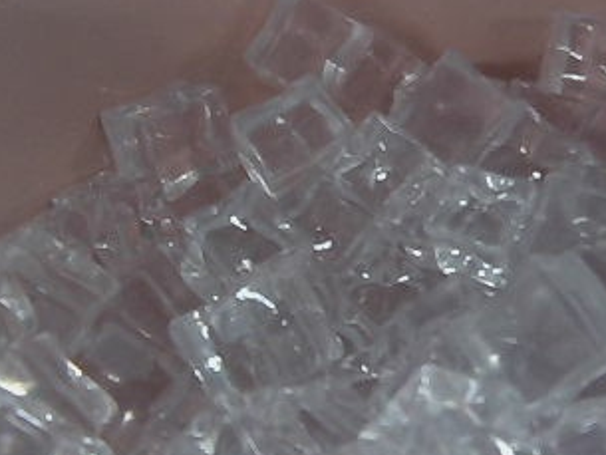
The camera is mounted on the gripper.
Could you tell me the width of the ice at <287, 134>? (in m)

0.026 metres

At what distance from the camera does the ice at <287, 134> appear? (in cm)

21.4 centimetres

